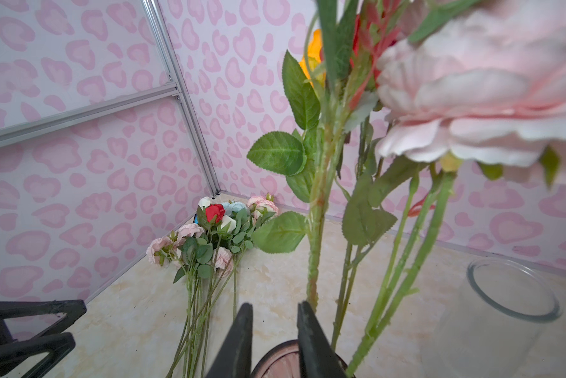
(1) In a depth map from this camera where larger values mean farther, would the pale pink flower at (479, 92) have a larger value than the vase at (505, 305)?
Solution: No
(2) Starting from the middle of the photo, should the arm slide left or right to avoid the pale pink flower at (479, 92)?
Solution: Left
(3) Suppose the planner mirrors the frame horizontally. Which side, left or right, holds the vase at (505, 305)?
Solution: Left
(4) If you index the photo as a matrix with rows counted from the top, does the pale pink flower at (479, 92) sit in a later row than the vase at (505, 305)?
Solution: No
